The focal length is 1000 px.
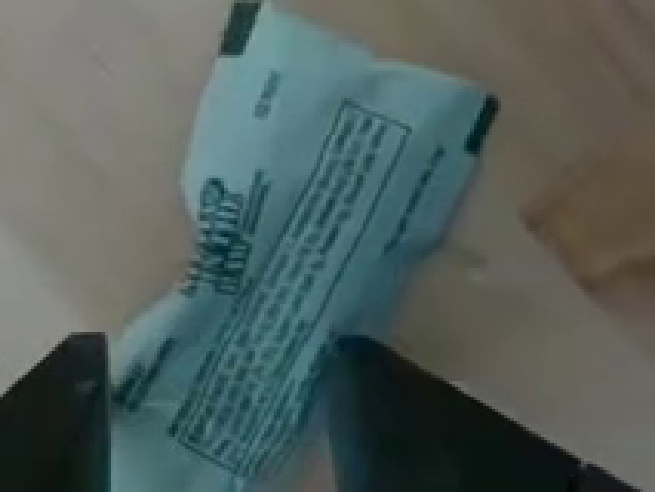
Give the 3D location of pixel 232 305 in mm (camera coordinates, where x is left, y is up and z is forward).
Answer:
(10, -6, 107)

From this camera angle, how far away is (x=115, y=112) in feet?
0.38

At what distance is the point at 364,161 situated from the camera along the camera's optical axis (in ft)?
0.35

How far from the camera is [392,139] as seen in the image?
0.11 metres

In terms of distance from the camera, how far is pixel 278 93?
0.347 ft

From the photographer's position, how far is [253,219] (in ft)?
0.35

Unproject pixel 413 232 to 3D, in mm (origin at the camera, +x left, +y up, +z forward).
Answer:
(-8, 2, 109)

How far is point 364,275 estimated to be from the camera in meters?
0.11

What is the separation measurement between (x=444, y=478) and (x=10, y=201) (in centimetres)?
6.2

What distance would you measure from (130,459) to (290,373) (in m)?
0.02

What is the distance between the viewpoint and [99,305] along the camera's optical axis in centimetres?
11.6

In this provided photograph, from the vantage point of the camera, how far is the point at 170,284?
0.12 meters

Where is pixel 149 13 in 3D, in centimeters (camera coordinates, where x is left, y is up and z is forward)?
(2.1, 2.7, 11.4)

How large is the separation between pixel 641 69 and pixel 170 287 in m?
0.06

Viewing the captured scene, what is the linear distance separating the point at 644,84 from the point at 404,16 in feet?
0.09

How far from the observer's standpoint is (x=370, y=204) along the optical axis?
10.7 centimetres
